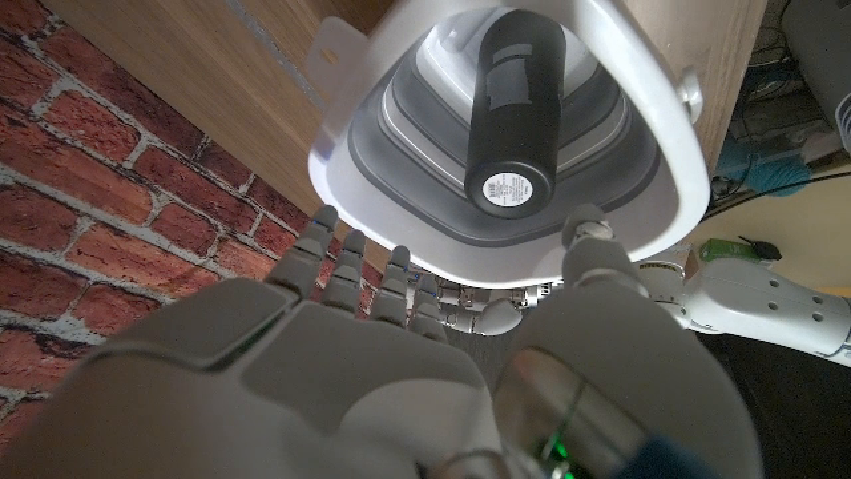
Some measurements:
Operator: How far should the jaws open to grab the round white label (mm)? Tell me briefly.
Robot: 38 mm, roughly.
